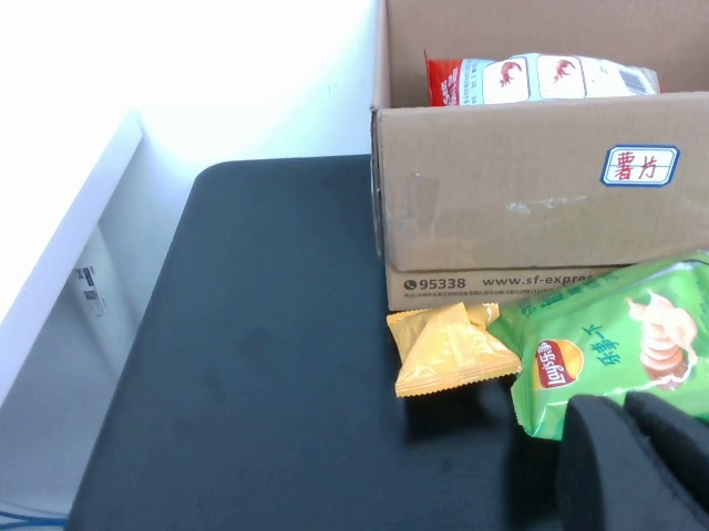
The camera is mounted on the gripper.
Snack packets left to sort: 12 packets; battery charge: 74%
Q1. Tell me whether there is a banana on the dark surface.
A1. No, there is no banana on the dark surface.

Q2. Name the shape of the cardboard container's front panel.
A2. Rectangular

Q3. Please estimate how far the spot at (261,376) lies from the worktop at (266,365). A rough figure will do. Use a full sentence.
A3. Measured in 3D, the distance from the spot at (261,376) to the worktop at (266,365) is 9mm.

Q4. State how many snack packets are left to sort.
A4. 12 packets

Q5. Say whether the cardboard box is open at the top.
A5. Yes, it's open.

